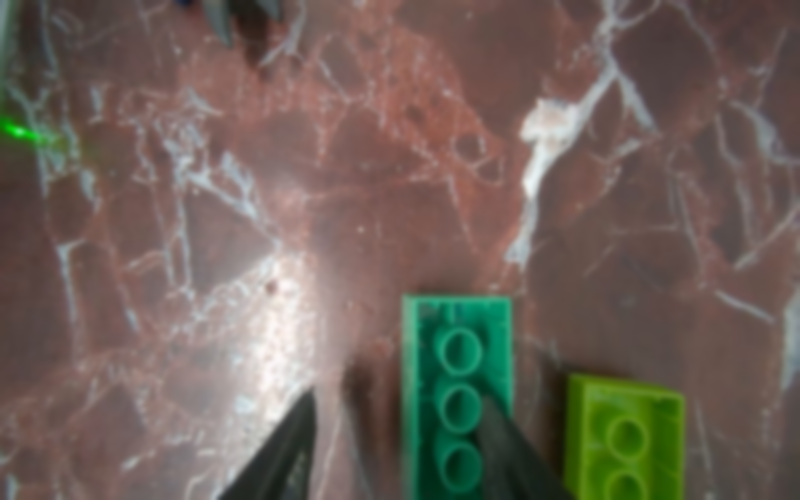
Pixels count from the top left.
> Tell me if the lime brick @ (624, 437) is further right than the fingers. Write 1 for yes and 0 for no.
1
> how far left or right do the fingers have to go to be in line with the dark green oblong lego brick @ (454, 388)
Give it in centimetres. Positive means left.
-1.8
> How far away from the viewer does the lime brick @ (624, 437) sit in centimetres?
9.7
